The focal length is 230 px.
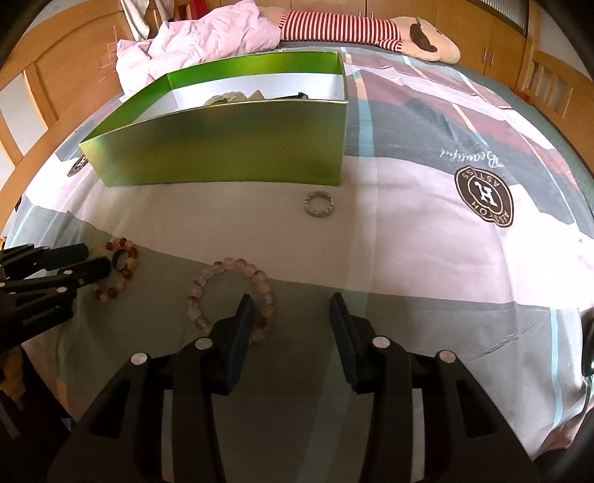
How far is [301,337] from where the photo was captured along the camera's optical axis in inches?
4.54

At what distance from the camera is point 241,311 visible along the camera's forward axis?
101 mm

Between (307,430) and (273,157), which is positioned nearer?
(307,430)

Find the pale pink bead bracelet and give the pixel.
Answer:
[230,294]

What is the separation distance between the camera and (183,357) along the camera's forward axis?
66 mm

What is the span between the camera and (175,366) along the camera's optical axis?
6.2 cm

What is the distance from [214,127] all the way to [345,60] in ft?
1.682

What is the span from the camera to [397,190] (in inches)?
6.67

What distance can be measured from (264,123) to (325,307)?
0.119 m

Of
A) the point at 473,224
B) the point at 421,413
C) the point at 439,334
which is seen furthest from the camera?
the point at 473,224

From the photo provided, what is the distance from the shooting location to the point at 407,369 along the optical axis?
2.38 inches

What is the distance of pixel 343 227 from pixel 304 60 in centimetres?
24.6

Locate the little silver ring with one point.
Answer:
(318, 203)

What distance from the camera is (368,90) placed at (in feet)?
0.952

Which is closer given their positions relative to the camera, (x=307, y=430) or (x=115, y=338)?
(x=307, y=430)

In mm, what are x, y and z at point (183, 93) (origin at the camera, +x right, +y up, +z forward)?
(-180, 242, 282)

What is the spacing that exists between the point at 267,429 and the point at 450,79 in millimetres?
792

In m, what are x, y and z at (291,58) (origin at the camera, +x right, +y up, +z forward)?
(-0.003, 0.244, 0.233)

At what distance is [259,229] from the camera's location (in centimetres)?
15.6
